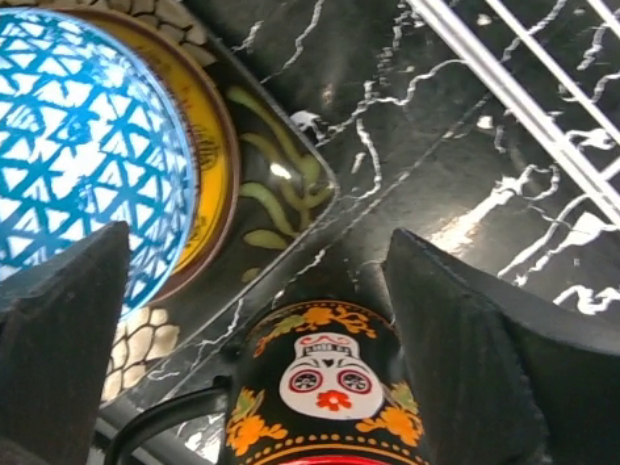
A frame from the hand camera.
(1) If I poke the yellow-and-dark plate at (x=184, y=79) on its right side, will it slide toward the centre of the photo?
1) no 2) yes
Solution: 1
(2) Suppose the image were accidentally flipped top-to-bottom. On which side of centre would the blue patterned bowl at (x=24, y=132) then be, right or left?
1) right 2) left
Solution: 2
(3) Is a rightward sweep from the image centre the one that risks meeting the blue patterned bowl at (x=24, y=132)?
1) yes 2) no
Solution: 2
